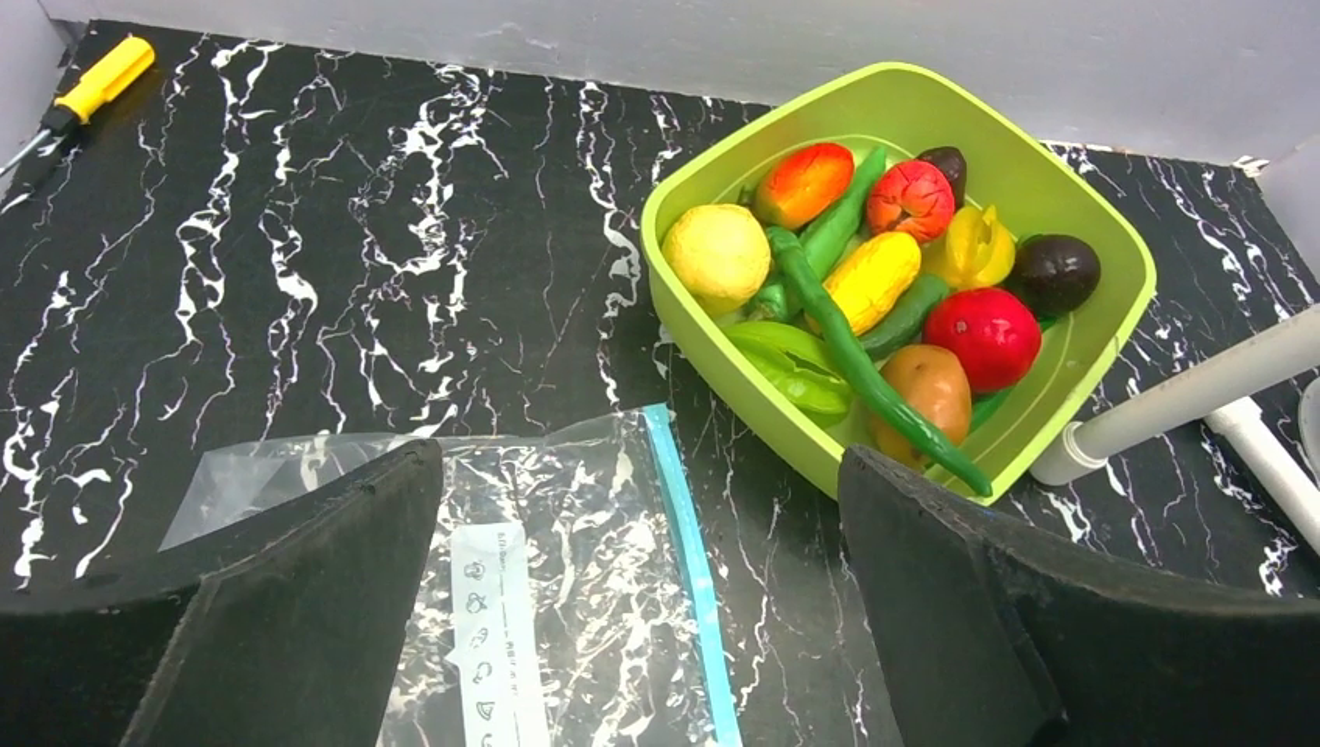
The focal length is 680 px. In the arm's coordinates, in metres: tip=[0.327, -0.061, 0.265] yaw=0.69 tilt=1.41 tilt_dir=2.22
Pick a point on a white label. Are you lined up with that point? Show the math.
White label: pixel (492, 654)
Going straight down, the gripper lands at: (541, 644)
Error right in the picture: about -0.025 m
Error up in the picture: about -0.010 m
Picture right, in the arm's axes = (cos(yaw), sin(yaw)) = (cos(0.69), sin(0.69)) = (0.771, 0.637)
Picture up, in the arm's axes = (-sin(yaw), cos(yaw)) = (-0.637, 0.771)
Move = error right * picture right + error up * picture up = -0.025 * (0.771, 0.637) + (-0.010) * (-0.637, 0.771) = (-0.013, -0.024) m
Target = tip + move = (0.327, -0.061) + (-0.013, -0.024) = (0.314, -0.085) m
Length of the move = sqrt((-0.013)^2 + (-0.024)^2) = 0.027 m
Lined up (within 0.02 m)? 0.027 >= 0.02, so no
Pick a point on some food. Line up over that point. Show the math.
Food: pixel (716, 249)
Going straight down, the gripper lands at: (541, 644)
Error right in the picture: about 0.086 m
Error up in the picture: about 0.227 m
Picture right, in the arm's axes = (cos(yaw), sin(yaw)) = (cos(0.69), sin(0.69)) = (0.771, 0.637)
Picture up, in the arm's axes = (-sin(yaw), cos(yaw)) = (-0.637, 0.771)
Move = error right * picture right + error up * picture up = 0.086 * (0.771, 0.637) + 0.227 * (-0.637, 0.771) = (-0.078, 0.230) m
Target = tip + move = (0.327, -0.061) + (-0.078, 0.230) = (0.249, 0.169) m
Length of the move = sqrt((-0.078)^2 + 0.230^2) = 0.243 m
Lined up before moving (within 0.02 m)? 0.243 >= 0.02, so no
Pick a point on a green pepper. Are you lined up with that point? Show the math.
Green pepper: pixel (782, 349)
Going straight down, the gripper lands at: (541, 644)
Error right in the picture: about 0.134 m
Error up in the picture: about 0.173 m
Picture right, in the arm's axes = (cos(yaw), sin(yaw)) = (cos(0.69), sin(0.69)) = (0.771, 0.637)
Picture up, in the arm's axes = (-sin(yaw), cos(yaw)) = (-0.637, 0.771)
Move = error right * picture right + error up * picture up = 0.134 * (0.771, 0.637) + 0.173 * (-0.637, 0.771) = (-0.007, 0.219) m
Target = tip + move = (0.327, -0.061) + (-0.007, 0.219) = (0.320, 0.158) m
Length of the move = sqrt((-0.007)^2 + 0.219^2) = 0.219 m
Lined up (within 0.02 m)? 0.219 >= 0.02, so no
